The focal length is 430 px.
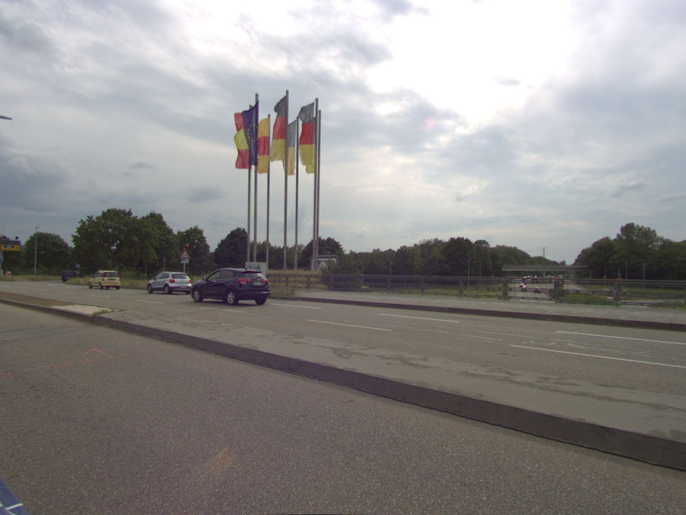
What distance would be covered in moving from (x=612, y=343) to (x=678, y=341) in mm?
1739

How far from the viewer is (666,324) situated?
13.0 metres

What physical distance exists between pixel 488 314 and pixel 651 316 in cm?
465

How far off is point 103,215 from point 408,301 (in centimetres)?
7139

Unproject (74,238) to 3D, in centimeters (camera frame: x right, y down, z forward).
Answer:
(-4767, -330, 7329)

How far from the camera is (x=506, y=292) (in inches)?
806

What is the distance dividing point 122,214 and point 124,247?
24.2 ft

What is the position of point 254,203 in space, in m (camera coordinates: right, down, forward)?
(-9.49, -5.57, 45.19)

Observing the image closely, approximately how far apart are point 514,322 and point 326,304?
7.87m

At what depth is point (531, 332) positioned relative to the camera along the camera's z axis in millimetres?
10406

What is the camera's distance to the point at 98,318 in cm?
999

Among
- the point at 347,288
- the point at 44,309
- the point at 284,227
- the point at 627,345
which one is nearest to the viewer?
the point at 627,345

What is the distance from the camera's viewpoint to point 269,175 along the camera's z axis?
170 feet

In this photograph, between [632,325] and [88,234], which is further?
[88,234]

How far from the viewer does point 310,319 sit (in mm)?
11611

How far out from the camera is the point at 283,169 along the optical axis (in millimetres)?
50100

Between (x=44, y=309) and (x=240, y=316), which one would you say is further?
(x=44, y=309)

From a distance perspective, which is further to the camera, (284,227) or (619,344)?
(284,227)

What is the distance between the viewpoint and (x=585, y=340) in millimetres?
9215

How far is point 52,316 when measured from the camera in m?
10.7

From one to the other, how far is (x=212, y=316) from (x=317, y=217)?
128 ft

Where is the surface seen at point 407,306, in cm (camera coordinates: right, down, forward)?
(276, 203, 1856)

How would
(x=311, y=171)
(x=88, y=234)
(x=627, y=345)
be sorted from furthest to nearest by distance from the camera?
(x=88, y=234) → (x=311, y=171) → (x=627, y=345)
